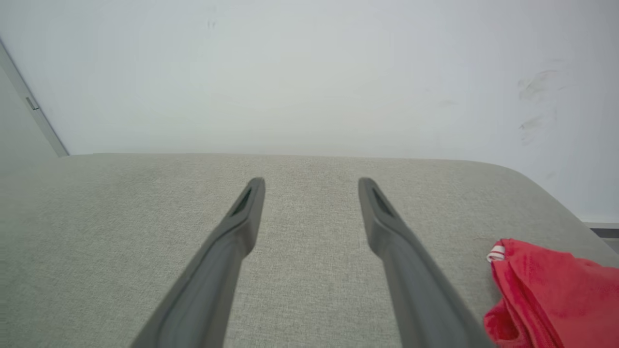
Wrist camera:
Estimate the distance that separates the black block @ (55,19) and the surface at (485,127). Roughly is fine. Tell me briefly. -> I can't spot any black block.
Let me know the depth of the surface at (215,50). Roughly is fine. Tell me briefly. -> The depth is 0.57 m.
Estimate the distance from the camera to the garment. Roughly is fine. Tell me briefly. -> Maybe 0.18 m.
